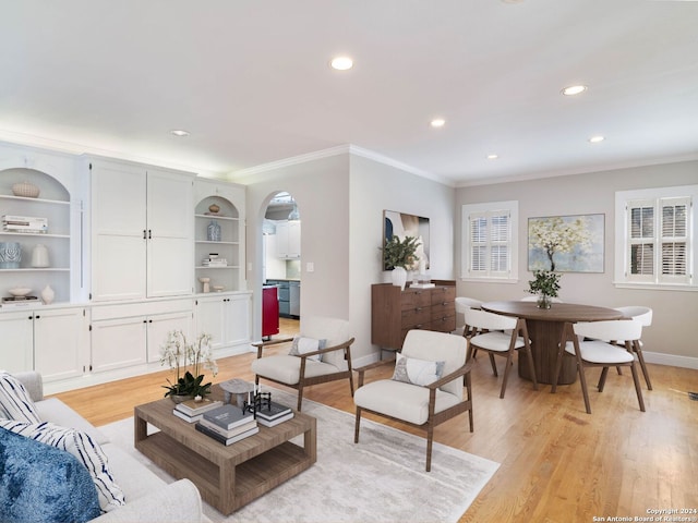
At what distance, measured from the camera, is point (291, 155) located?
512cm

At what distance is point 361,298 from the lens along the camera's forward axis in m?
4.95

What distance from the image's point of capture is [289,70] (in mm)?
2789

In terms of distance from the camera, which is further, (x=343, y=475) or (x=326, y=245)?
(x=326, y=245)

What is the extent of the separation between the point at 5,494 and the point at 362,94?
3.12 metres

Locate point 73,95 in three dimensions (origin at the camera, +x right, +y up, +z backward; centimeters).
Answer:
(-228, 138, -323)

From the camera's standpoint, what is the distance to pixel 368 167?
4.99m

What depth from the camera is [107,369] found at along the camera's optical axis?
4398 millimetres

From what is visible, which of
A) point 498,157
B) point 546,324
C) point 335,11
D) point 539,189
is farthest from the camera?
point 539,189

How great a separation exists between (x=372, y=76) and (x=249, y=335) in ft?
14.1

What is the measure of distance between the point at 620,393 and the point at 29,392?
203 inches

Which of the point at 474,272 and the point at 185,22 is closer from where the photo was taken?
the point at 185,22

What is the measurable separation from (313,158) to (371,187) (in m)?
0.84

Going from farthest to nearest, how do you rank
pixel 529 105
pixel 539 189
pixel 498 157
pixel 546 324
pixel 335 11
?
pixel 539 189
pixel 498 157
pixel 546 324
pixel 529 105
pixel 335 11

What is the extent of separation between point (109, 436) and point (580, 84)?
14.9 ft

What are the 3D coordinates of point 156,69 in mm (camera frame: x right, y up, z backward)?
(-1371, 1371, -2775)

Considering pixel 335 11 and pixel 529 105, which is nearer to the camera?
pixel 335 11

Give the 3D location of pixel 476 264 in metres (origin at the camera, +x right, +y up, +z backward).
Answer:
(2.23, -0.05, -6.83)

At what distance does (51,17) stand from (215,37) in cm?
88

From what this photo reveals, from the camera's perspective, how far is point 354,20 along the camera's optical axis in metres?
2.21

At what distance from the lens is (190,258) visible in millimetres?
5184

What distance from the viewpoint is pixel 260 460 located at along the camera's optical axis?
2512mm

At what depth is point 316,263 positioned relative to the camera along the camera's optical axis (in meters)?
5.11
